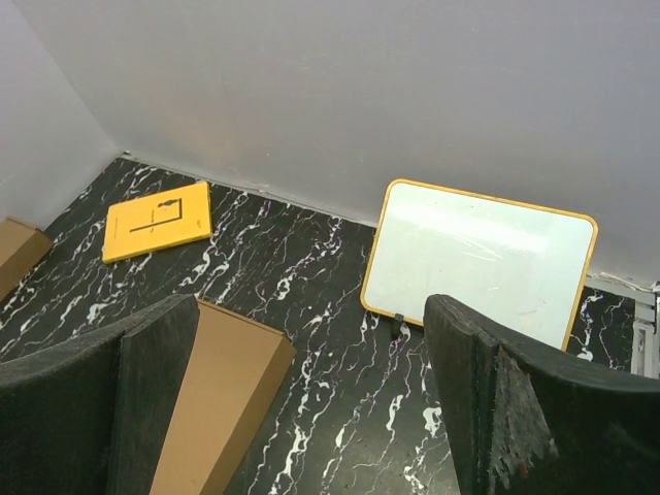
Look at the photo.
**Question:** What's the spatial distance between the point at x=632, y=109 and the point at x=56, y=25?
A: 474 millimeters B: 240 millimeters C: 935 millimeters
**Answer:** C

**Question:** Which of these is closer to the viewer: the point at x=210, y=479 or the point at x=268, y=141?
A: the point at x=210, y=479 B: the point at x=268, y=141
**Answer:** A

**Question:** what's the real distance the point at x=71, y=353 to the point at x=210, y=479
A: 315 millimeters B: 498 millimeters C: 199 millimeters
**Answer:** B

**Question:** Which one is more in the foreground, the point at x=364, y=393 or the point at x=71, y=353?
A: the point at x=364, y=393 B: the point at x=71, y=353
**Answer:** B

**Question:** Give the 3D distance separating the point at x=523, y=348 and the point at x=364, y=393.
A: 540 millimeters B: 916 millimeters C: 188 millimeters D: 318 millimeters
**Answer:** A

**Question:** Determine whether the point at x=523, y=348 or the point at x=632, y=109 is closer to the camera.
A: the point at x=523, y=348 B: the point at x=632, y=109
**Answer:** A

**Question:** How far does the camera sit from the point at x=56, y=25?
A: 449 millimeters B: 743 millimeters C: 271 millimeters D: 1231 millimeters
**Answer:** B

